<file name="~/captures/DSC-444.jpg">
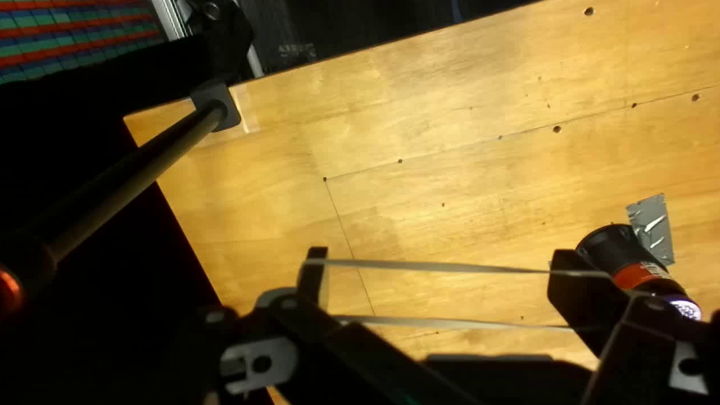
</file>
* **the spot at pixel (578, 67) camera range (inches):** 19.4
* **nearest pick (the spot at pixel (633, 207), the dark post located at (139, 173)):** dark post located at (139, 173)
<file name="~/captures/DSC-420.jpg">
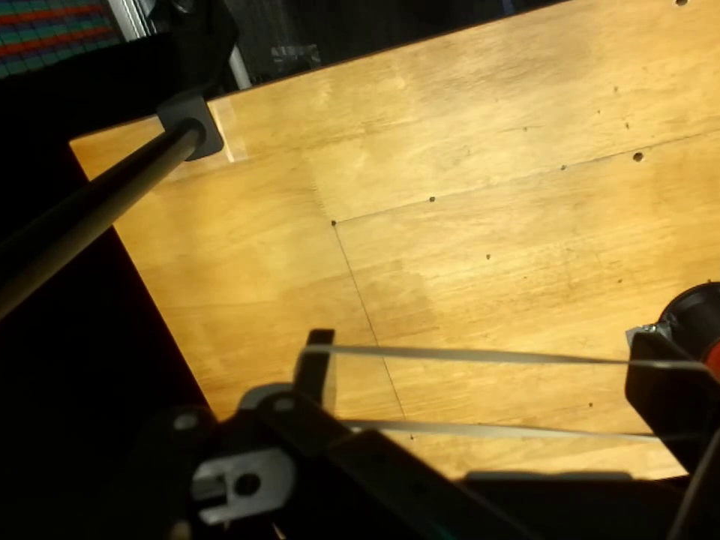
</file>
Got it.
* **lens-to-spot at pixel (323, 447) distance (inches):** 3.8
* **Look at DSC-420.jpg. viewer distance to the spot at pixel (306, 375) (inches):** 5.1
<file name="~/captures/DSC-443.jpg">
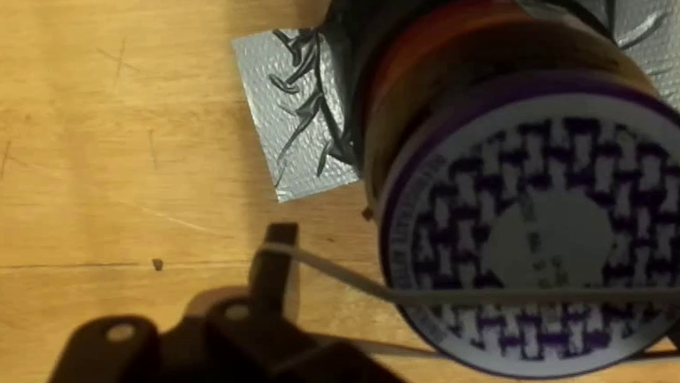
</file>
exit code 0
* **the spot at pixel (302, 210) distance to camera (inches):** 10.8
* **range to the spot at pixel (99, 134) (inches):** 10.4
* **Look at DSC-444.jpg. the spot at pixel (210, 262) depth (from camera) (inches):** 25.1
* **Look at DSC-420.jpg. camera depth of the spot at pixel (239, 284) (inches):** 24.3
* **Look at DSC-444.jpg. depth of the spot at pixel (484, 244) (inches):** 23.7
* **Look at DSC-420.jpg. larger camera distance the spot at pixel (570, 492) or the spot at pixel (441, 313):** spot at pixel (441, 313)
